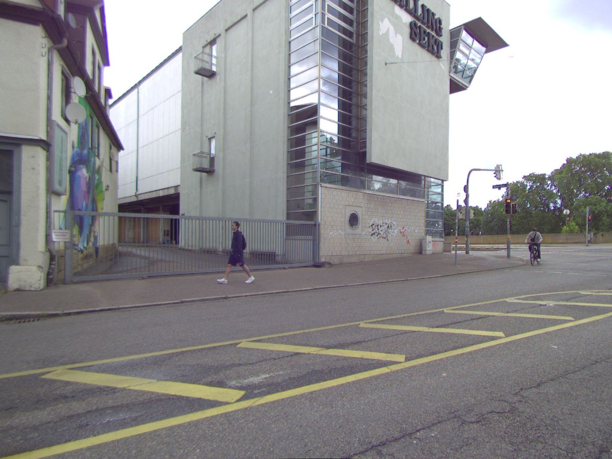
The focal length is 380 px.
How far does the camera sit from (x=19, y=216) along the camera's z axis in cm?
959

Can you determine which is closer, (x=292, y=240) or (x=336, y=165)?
(x=292, y=240)

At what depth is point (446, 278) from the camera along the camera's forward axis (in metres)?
11.9

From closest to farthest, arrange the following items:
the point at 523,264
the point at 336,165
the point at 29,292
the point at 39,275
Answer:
the point at 29,292, the point at 39,275, the point at 523,264, the point at 336,165

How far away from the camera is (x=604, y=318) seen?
6.22 meters

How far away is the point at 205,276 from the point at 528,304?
8993 millimetres

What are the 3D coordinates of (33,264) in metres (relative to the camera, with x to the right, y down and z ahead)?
(-6.79, 0.83, 9.66)

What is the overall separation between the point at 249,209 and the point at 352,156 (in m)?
6.38

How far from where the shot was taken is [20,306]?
767 cm

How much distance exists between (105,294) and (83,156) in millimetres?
8477

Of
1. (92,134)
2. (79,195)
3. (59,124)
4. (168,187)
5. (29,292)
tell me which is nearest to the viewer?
(29,292)

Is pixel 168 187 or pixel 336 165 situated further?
pixel 168 187

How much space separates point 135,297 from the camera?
8.93 metres

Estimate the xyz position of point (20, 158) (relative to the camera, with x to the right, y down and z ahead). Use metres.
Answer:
(-7.04, -1.68, 9.60)

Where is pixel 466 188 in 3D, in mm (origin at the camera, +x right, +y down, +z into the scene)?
(11220, -2771, 25946)

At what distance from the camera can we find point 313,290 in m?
9.97

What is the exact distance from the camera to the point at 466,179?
25908 millimetres

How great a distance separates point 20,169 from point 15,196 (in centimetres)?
64

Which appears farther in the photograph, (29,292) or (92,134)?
(92,134)

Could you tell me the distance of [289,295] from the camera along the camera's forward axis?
922 centimetres

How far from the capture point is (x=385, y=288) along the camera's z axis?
9.93 m

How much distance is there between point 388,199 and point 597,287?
1277 cm

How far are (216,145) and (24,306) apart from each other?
58.6 feet
